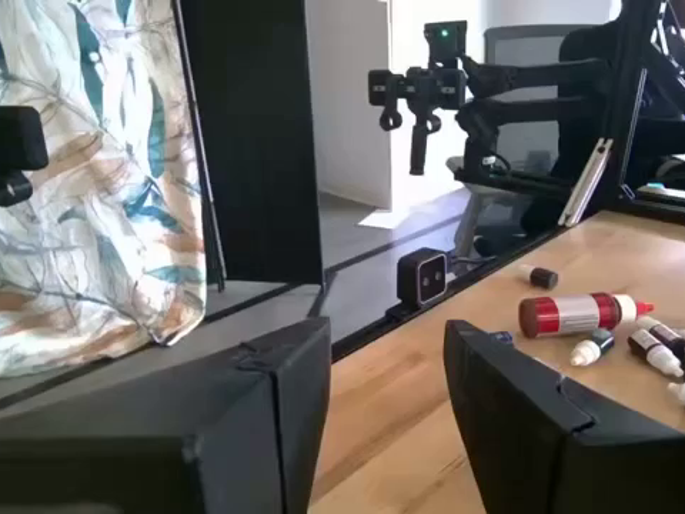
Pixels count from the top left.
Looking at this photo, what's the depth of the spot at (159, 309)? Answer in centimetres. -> roughly 145 cm
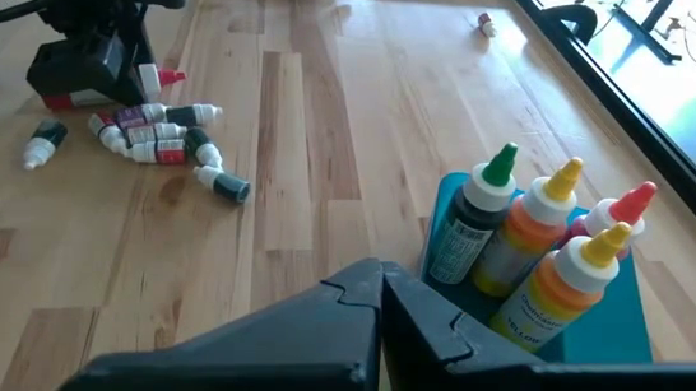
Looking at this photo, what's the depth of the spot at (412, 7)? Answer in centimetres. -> roughly 63 cm
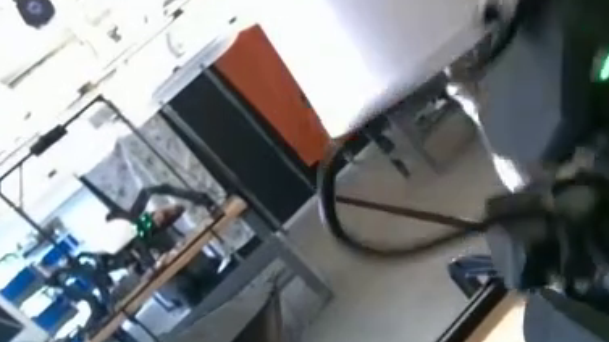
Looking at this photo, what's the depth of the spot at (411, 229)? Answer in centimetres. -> roughly 320 cm
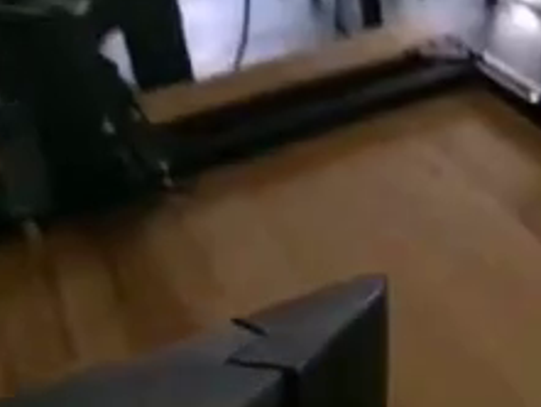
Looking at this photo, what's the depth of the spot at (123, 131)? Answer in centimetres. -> roughly 68 cm
